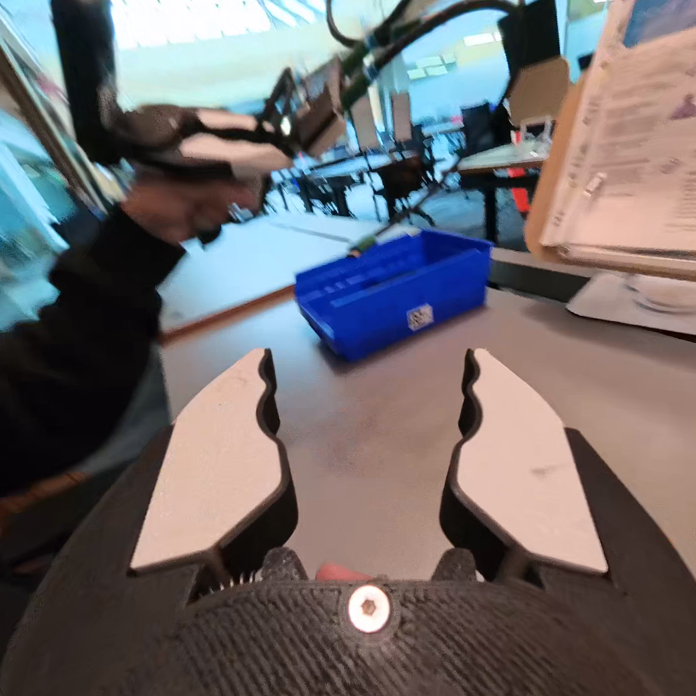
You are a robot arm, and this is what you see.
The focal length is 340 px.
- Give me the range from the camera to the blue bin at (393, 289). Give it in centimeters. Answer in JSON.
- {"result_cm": 49.2}
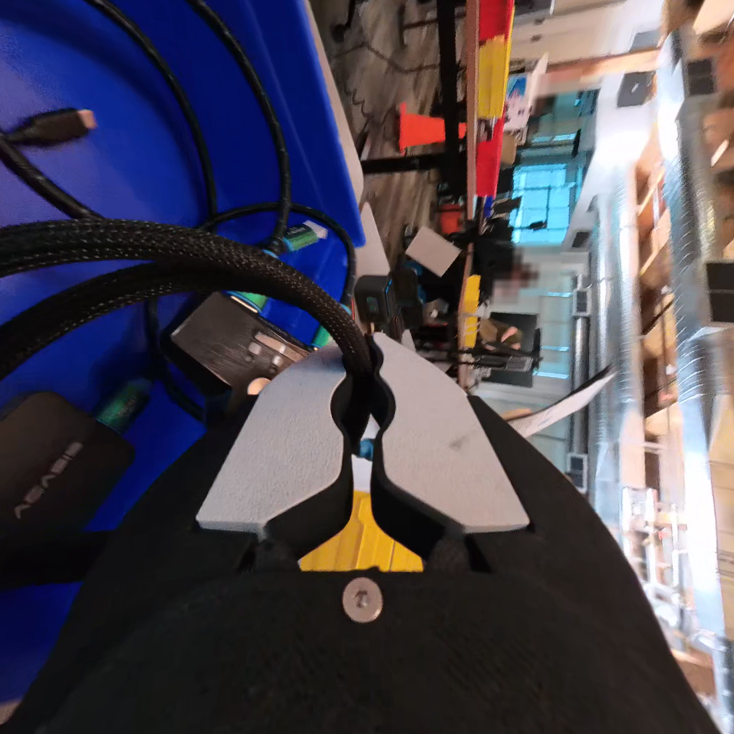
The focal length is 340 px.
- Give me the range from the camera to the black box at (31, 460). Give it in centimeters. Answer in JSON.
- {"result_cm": 15.0}
